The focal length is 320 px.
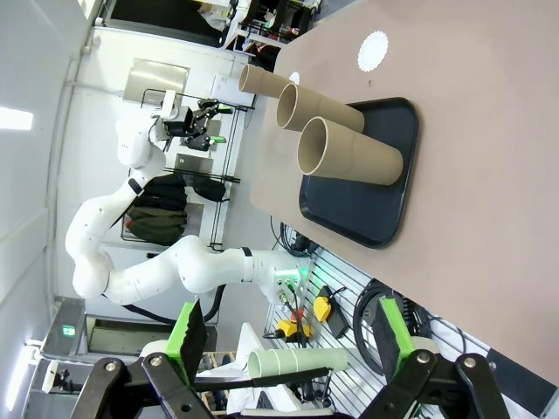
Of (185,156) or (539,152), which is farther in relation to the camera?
(185,156)

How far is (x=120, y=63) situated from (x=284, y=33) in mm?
2346

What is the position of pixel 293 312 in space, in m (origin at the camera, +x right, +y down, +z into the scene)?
(0.041, 0.290, 0.942)

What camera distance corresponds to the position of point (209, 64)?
13.022 feet

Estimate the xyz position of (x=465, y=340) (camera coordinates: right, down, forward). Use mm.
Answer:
(329, 219, 464)

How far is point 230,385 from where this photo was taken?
60.3 centimetres

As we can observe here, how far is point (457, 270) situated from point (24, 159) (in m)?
3.663

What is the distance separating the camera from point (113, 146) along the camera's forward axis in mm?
3762

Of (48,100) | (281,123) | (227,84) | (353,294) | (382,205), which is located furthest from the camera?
(227,84)

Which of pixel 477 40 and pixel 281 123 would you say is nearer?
pixel 477 40

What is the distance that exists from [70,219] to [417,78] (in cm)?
455.8

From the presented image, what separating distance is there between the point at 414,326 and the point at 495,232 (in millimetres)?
313

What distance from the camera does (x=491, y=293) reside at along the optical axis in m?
0.321

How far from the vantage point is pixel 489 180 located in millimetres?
341

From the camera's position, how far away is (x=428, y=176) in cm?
43.9

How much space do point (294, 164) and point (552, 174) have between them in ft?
2.176

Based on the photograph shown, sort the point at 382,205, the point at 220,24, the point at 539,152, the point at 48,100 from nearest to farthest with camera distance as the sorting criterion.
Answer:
1. the point at 539,152
2. the point at 382,205
3. the point at 48,100
4. the point at 220,24

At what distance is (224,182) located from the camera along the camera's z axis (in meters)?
4.343

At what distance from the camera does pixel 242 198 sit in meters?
3.893

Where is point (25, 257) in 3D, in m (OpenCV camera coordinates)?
(-2.842, 0.439, 2.686)

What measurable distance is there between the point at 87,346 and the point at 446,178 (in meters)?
5.459

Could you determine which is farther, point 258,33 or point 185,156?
point 185,156

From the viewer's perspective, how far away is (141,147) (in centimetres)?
75.6
